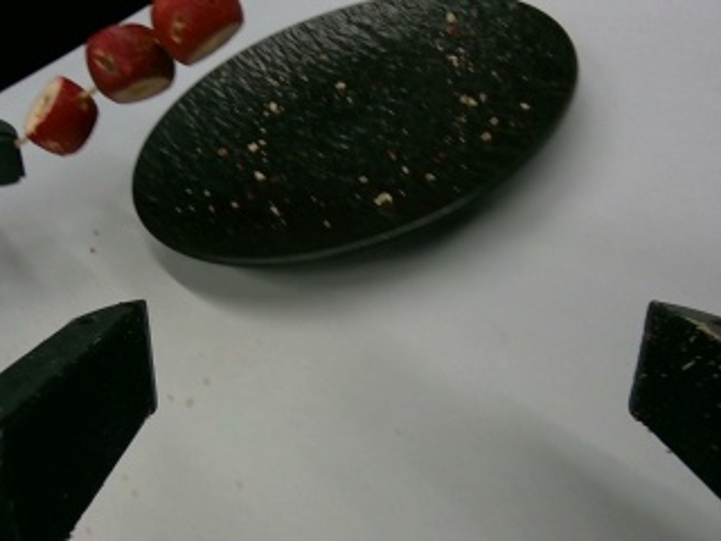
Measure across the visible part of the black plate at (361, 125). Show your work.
True size: about 19.7 cm
Opposite edges: (136, 200), (574, 54)
Size in pixels = sqrt((574 - 136)^2 + (200 - 54)^2) = 462 px
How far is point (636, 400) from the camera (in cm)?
8.8
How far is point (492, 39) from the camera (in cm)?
23.4
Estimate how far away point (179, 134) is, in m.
0.261
